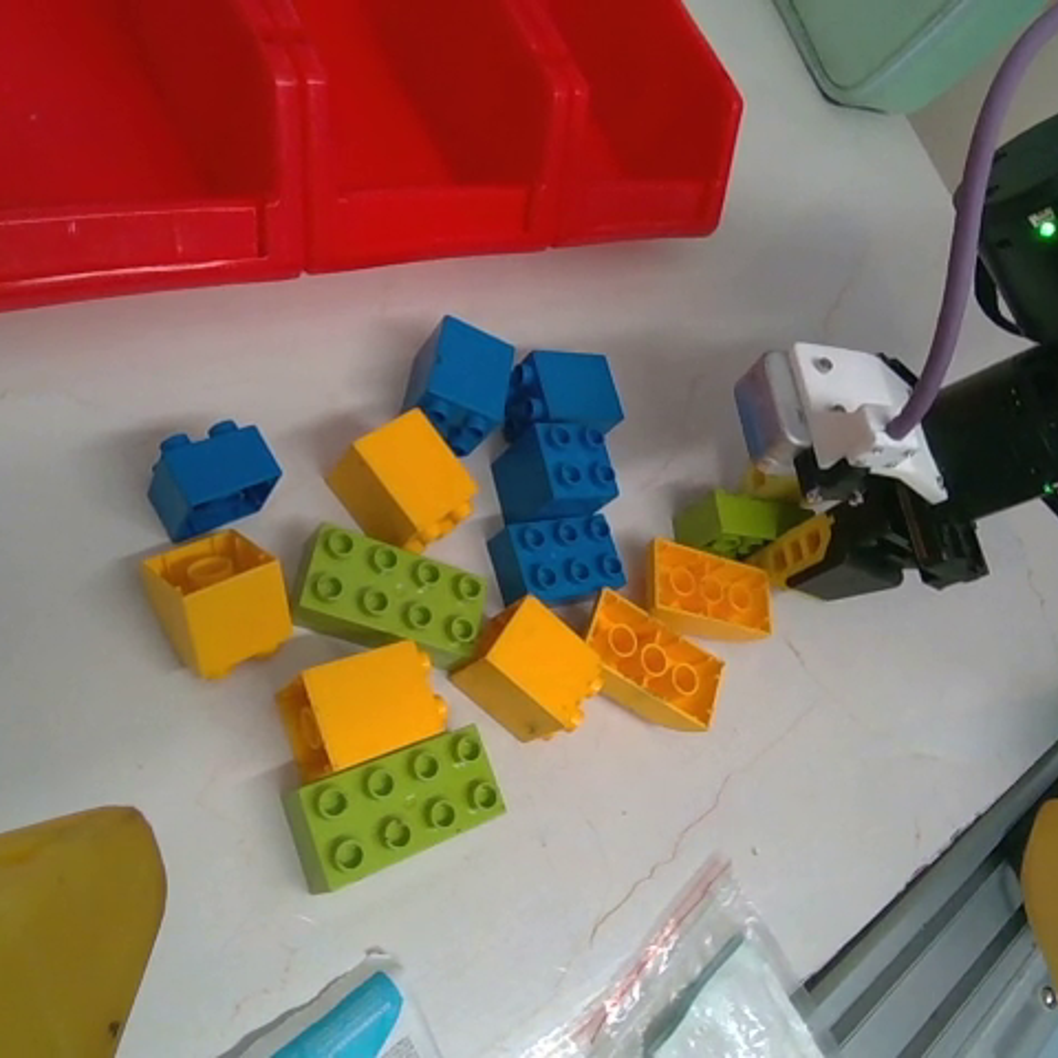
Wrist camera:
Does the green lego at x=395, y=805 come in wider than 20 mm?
Yes
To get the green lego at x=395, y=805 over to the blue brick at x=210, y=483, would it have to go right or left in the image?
left
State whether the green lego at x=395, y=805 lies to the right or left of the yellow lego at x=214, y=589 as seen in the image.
right
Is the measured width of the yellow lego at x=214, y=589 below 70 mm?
Yes
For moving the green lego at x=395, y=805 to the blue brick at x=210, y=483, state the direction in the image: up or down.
up
